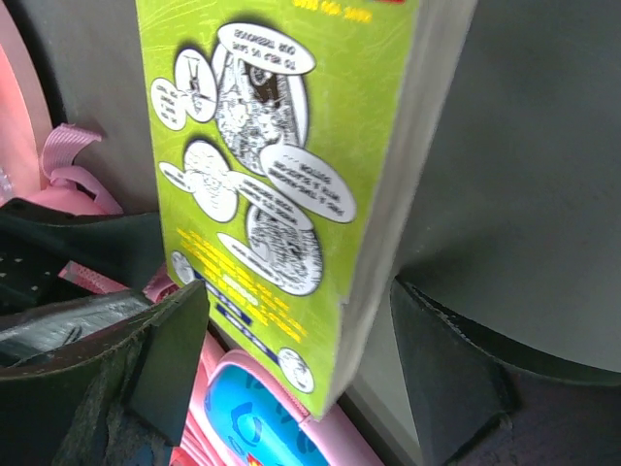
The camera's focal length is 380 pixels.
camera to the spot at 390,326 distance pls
approx. 16 cm
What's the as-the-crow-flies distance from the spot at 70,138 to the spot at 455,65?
approx. 30 cm
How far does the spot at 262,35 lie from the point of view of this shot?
approx. 11 cm
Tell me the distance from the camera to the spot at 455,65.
approx. 10 cm
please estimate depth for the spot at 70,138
approx. 30 cm
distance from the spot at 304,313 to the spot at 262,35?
approx. 10 cm
